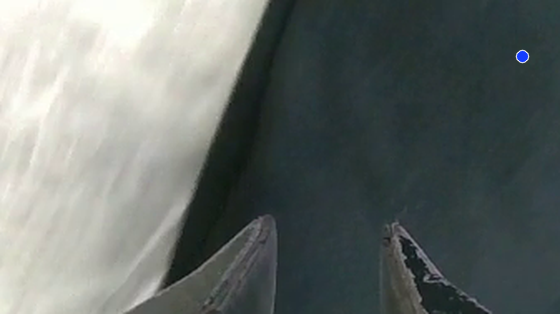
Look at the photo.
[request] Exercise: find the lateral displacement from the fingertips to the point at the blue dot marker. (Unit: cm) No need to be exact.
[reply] Right: 8 cm.
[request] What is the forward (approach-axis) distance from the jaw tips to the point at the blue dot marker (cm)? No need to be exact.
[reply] Approx. 14 cm.
